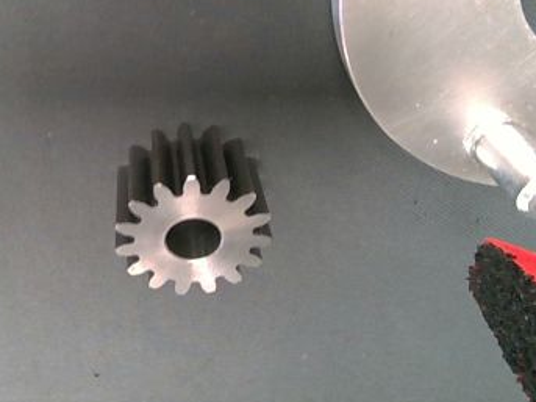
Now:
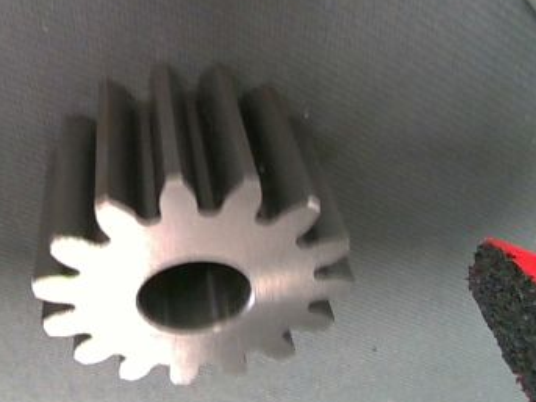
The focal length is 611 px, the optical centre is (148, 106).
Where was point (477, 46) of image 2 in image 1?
[344, 128]
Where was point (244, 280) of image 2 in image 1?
[218, 233]
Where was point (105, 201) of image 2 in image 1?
[158, 183]
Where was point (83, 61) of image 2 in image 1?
[145, 119]
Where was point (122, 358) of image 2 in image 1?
[152, 274]
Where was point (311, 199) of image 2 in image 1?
[252, 192]
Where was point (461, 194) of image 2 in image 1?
[342, 211]
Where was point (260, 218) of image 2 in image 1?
[228, 199]
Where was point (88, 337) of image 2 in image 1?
[137, 258]
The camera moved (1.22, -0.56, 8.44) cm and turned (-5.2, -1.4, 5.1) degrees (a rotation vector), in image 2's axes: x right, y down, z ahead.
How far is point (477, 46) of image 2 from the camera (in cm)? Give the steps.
Match in image 1: (344, 128)
Lens distortion: small
Corrected for the turn = (344, 128) rotated by (5.2, 1.4, -5.1) degrees = (360, 54)
Shift in x = 360 - 477 = -117 px
Pixels from centre = 360 - 148 = 212 px
Depth = (focal length × move right - pixels from centre × move ahead) / shift = (611 × 1.22 - 212 × 8.44) / (-117) = (745.42 - 1789.28) / (-117) = -1043.86 / (-117) = 8.9 cm
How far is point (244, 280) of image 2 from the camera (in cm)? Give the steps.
Match in image 1: (218, 233)
Lens distortion: small
Corrected for the turn = (218, 233) rotated by (5.2, 1.4, -5.1) degrees = (241, 169)
Shift in y = 169 - 280 = -111 px
Pixels from centre = 169 - 106 = 63 px
Depth = (focal length × move down - pixels from centre × move ahead) / shift = (611 × (-0.56) - 63 × 8.44) / (-111) = (-342.16 - 531.72) / (-111) = -873.88 / (-111) = 7.9 cm
